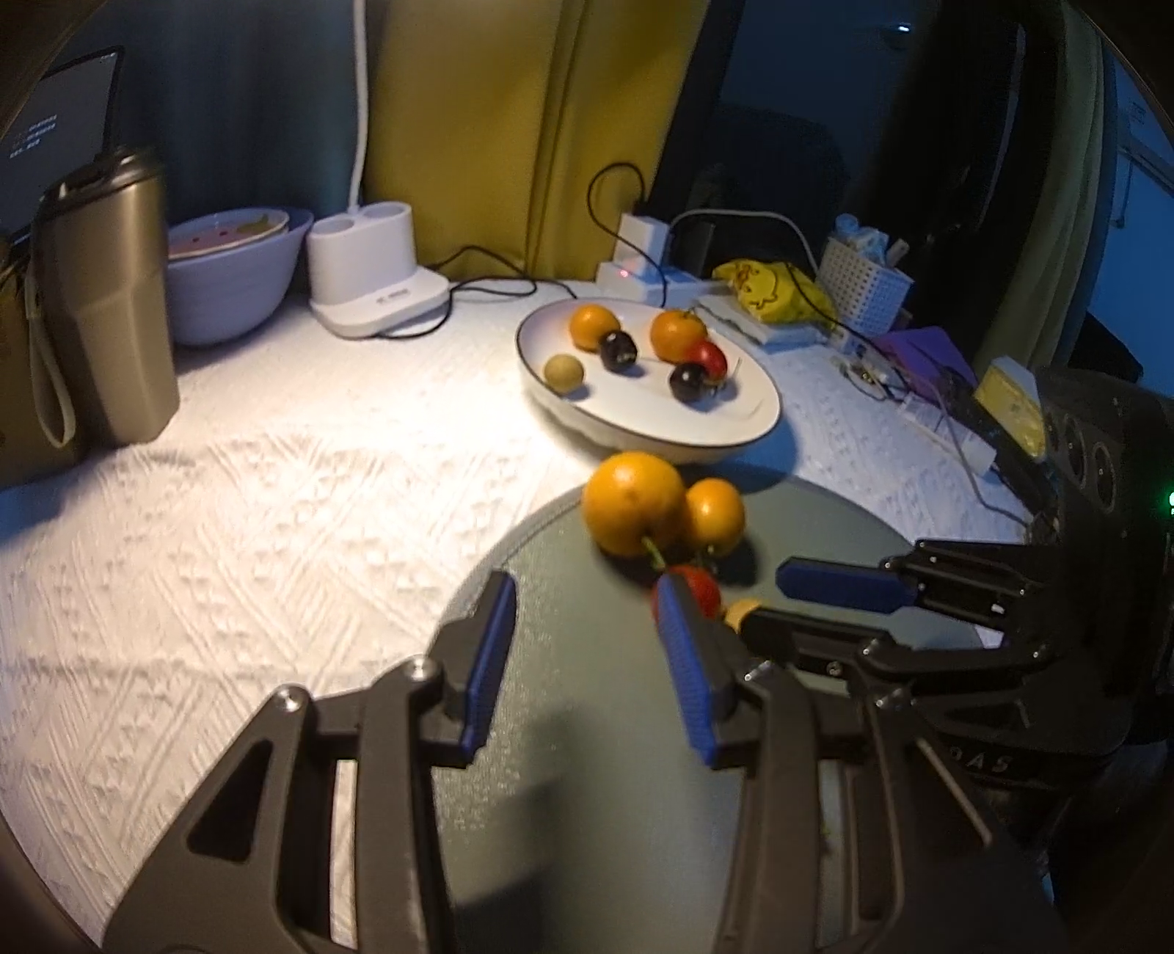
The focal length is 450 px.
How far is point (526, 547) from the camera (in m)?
0.188
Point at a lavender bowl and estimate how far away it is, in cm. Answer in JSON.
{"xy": [218, 293], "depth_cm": 20.2}
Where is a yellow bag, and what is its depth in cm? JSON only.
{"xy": [776, 293], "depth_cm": 38.9}
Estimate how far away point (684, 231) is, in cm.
42.0
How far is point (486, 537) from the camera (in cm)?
19.0
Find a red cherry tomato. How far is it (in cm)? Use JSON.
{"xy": [703, 352], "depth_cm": 29.4}
